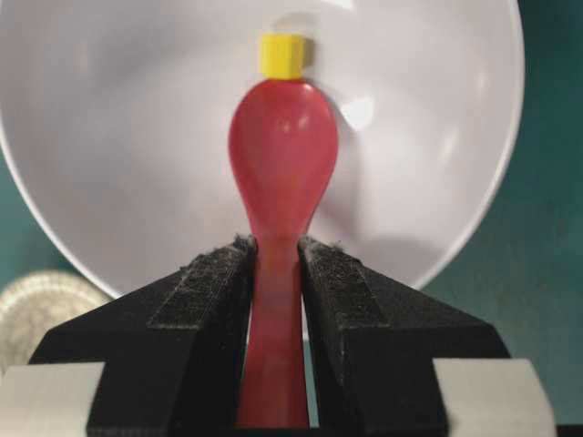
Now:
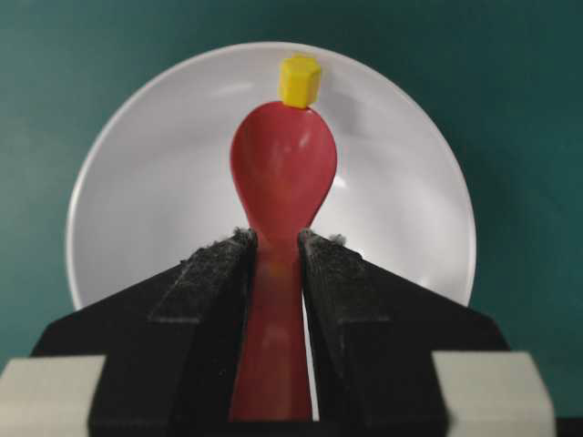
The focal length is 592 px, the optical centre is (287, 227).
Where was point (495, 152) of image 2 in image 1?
out of view
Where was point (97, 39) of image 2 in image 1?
out of view
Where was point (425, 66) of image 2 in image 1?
out of view
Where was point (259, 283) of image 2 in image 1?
moved
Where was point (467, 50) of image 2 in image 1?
out of view
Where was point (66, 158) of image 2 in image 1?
out of view
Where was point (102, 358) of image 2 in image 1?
on the gripper
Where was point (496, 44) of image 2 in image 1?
out of view
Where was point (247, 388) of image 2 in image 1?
moved
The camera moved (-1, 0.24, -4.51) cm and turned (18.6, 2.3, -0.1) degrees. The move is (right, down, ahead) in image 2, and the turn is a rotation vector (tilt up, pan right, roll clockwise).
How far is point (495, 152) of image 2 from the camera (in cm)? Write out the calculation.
Same point in image 1: out of view, so can't triangulate
Depth by eye ≈ 28.1 cm
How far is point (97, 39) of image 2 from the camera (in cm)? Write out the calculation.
Same point in image 1: out of view, so can't triangulate
Depth by eye ≈ 29.1 cm
